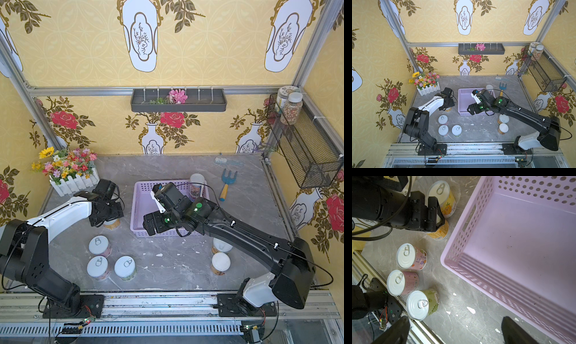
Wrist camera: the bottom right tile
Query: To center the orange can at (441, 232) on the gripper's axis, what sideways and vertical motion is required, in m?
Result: 0.038 metres to the left, 0.032 metres up.
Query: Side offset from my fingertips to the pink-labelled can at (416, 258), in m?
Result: 0.113 metres to the left.
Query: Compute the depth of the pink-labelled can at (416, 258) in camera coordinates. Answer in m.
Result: Around 0.297 metres.
